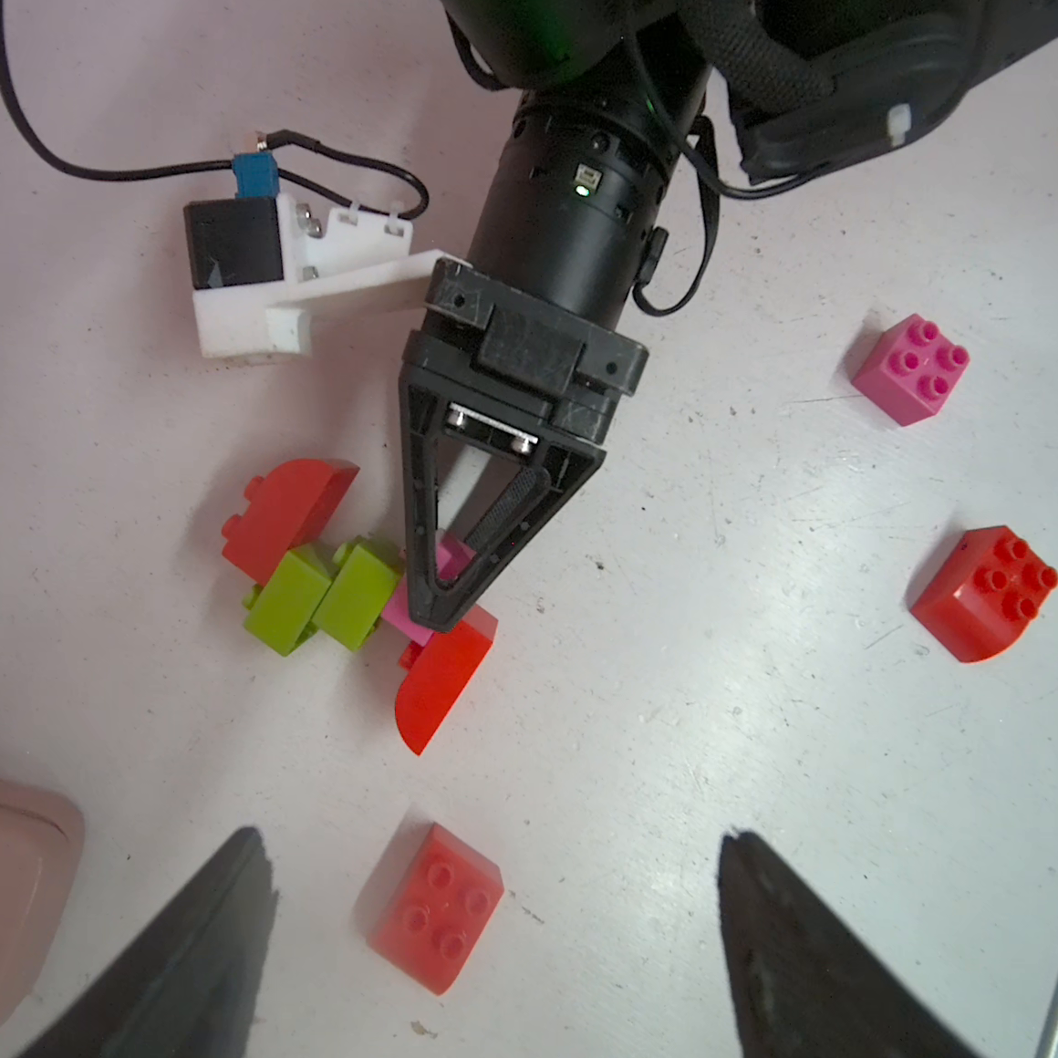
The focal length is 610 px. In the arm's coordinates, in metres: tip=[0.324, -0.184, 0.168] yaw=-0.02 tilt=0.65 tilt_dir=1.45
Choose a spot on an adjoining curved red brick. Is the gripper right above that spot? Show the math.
Adjoining curved red brick: at (444, 687)
Spot straight below the gripper: (456, 725)
Offset right in the picture ≈ -0.005 m
Offset up in the picture ≈ 0.016 m
Picture right, in the arm's axes = (cos(yaw), sin(yaw)) = (cos(-0.02), sin(-0.02)) = (1.000, -0.020)
Picture up, in the arm's axes = (-sin(yaw), cos(yaw)) = (0.020, 1.000)
Move = offset right * picture right + offset up * picture up = -0.005 * (1.000, -0.020) + 0.016 * (0.020, 1.000) = (-0.005, 0.016) m
Target = tip + move = (0.324, -0.184) + (-0.005, 0.016) = (0.319, -0.168) m
Distance to move = sqrt((-0.005)^2 + 0.016^2) = 0.017 m
Lined up (within 0.02 m)? 0.017 < 0.02, so yes
